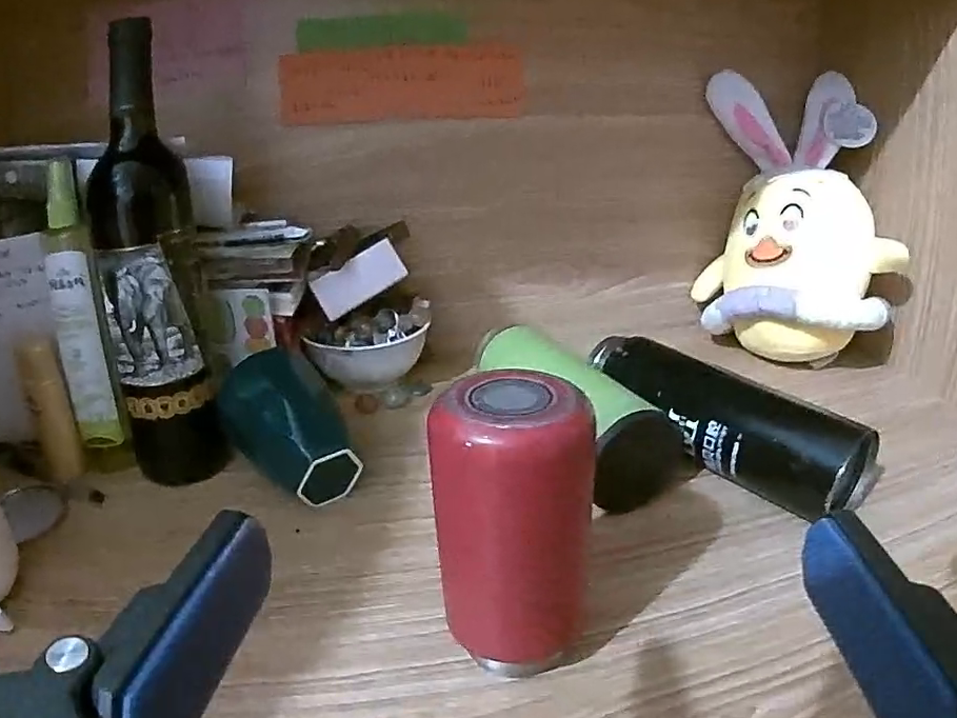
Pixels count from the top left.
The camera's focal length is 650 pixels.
Operator: The red cup near (512, 520) — depth, in centimeters?
Robot: Roughly 21.5 centimeters from the viewpoint.
Operator: The black flask — depth, in centimeters?
Robot: Roughly 37.1 centimeters from the viewpoint.
Operator: The wine bottle — depth, in centimeters?
Robot: Roughly 33.1 centimeters from the viewpoint.
Operator: The dark teal cup near (290, 432) — depth, in centimeters?
Robot: Roughly 35.8 centimeters from the viewpoint.
Operator: The bowl — depth, in centimeters?
Robot: Roughly 47.6 centimeters from the viewpoint.
Operator: The yellow plush chick — depth, in centimeters?
Robot: Roughly 51.6 centimeters from the viewpoint.
Operator: Please work out how wide the red cup near (512, 520) is. Give it in centimeters.
Robot: Just about 5.7 centimeters.
